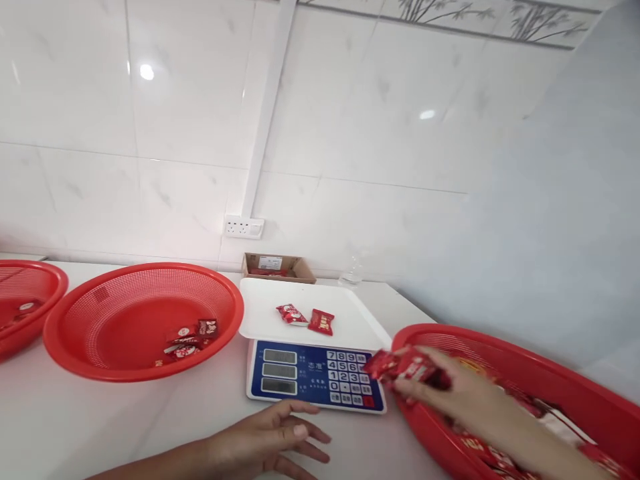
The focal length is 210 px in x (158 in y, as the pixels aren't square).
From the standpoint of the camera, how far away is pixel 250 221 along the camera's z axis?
60.7cm

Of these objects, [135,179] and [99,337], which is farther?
[135,179]

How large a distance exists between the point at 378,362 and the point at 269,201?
0.507 metres

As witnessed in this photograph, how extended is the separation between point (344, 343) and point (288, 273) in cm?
36.8

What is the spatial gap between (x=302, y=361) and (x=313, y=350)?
3.2 cm

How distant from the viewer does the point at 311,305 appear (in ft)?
1.682

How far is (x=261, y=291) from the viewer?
50.2 cm

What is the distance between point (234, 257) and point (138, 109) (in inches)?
23.13

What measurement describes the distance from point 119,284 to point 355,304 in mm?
553

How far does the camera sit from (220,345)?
0.303 meters

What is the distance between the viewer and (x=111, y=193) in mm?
436

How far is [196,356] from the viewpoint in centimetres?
26.6

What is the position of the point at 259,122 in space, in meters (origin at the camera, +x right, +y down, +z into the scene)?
(-0.140, -0.371, 0.491)

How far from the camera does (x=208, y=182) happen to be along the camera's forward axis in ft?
1.729

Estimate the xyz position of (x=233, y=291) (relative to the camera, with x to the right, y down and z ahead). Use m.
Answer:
(-0.186, 0.155, 0.442)

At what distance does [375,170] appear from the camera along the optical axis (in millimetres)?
676

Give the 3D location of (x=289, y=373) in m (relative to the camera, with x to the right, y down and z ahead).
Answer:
(-0.052, 0.310, 0.376)

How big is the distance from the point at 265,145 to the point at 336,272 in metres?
0.577

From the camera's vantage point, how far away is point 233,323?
0.359 metres

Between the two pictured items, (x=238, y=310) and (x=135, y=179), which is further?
(x=135, y=179)
